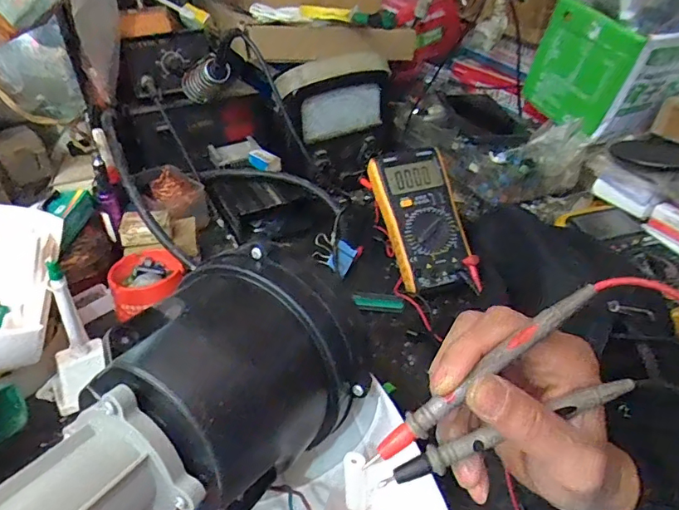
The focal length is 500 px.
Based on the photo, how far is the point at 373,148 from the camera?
750 mm

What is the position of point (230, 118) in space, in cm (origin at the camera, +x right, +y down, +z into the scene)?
(-17.5, -21.9, 79.9)

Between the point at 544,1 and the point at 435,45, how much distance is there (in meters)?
0.234

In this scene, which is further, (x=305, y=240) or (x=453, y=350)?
(x=305, y=240)

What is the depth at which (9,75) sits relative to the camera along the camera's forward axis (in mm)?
520

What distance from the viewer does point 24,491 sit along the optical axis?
21.8 cm

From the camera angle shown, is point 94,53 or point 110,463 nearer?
point 110,463

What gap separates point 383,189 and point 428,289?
4.82 inches

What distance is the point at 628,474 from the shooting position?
29.1cm

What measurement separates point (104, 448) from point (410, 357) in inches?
11.92

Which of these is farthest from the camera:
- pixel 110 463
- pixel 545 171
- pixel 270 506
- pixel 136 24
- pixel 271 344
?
pixel 136 24

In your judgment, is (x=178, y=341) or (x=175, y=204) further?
(x=175, y=204)

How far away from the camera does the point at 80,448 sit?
242mm

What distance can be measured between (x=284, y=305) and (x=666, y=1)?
50.6 cm

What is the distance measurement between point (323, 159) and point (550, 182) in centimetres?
30.3

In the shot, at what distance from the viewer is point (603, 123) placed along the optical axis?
23.45 inches

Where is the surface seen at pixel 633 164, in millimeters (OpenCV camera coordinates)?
(340, -105, 577)

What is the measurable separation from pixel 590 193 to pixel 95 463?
63.1 centimetres

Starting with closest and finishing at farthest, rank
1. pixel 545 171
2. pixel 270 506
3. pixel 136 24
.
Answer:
pixel 270 506
pixel 545 171
pixel 136 24

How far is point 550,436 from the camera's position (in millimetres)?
230

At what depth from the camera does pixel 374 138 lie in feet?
2.434

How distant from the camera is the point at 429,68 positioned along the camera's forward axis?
2.498 ft

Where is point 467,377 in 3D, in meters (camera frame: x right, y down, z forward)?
(0.061, 0.059, 0.239)
